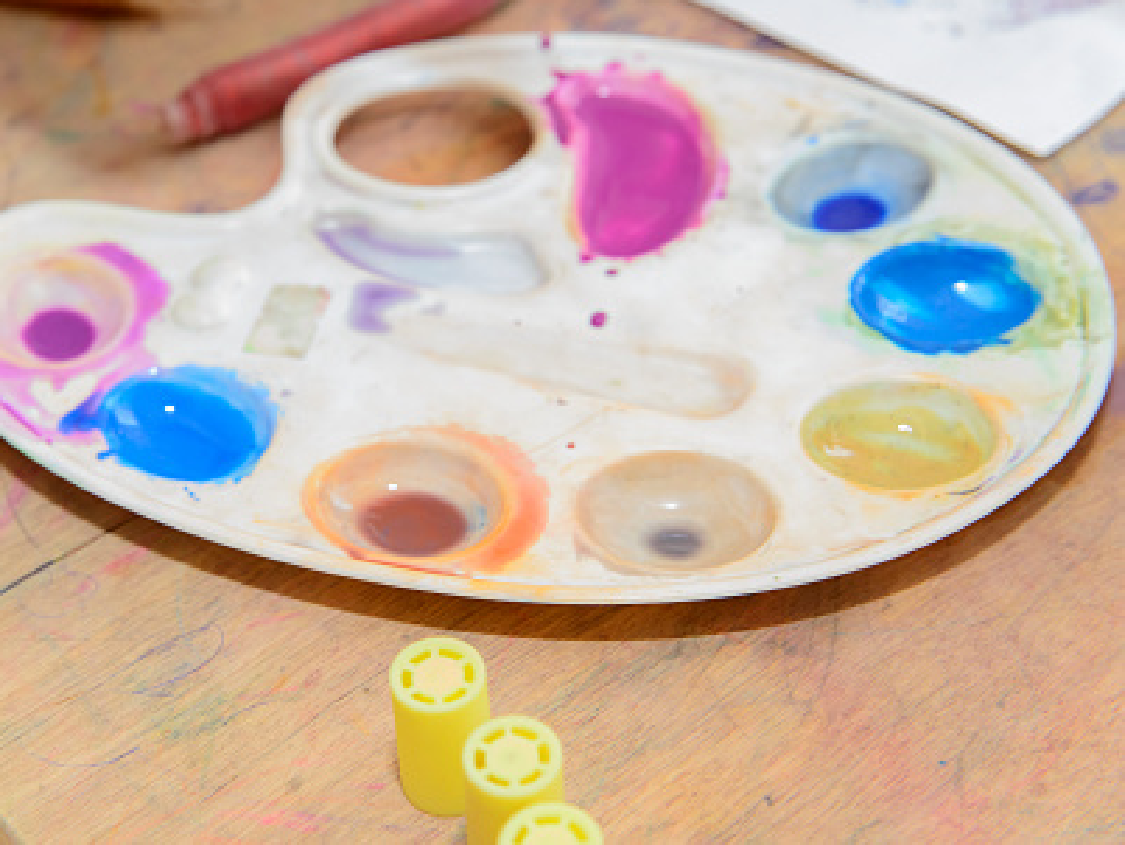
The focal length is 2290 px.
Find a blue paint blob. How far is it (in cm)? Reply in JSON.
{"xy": [180, 423], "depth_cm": 43.1}
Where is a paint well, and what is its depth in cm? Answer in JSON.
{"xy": [429, 502], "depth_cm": 42.0}
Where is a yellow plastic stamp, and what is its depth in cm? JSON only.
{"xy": [435, 717], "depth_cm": 36.0}
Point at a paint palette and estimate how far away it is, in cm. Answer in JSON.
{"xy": [558, 337], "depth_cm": 44.5}
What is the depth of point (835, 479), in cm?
40.8
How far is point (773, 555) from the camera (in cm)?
39.7
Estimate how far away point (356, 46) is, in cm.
51.9
